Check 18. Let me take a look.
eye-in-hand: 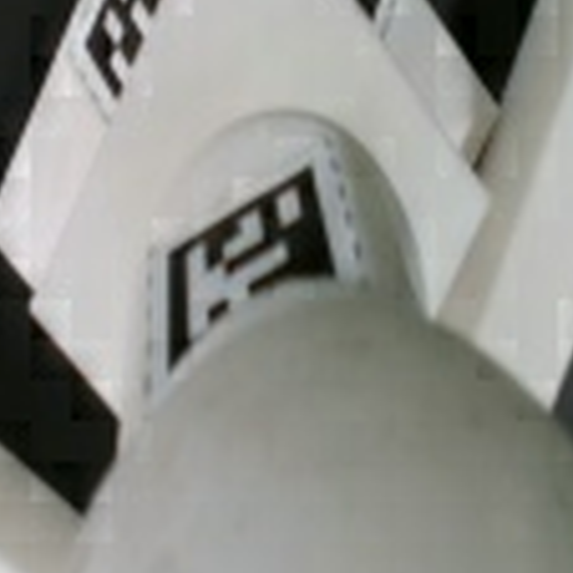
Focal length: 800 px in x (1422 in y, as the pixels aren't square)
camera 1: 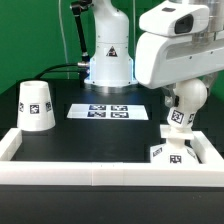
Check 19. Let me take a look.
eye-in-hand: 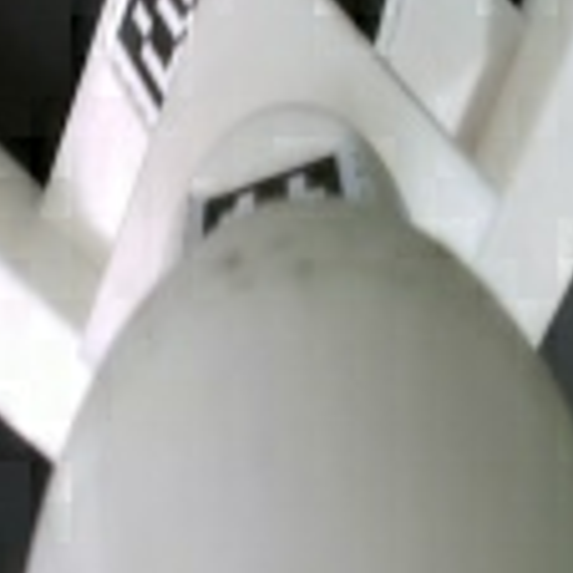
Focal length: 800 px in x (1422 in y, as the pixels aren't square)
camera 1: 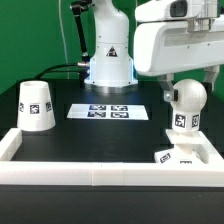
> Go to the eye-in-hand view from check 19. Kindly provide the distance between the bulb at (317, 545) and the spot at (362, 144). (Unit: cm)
6.7
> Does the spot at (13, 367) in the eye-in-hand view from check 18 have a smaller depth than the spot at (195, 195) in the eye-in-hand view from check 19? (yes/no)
No
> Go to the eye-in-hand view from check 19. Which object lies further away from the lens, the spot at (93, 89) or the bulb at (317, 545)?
spot at (93, 89)
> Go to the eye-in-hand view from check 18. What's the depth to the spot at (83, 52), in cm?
18.0
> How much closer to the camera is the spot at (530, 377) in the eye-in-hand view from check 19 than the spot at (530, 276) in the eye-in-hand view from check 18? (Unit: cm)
9.9
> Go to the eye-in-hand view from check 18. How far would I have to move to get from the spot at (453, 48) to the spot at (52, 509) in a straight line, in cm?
11.5
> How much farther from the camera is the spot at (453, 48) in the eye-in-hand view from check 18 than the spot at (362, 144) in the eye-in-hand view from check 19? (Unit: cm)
6.4
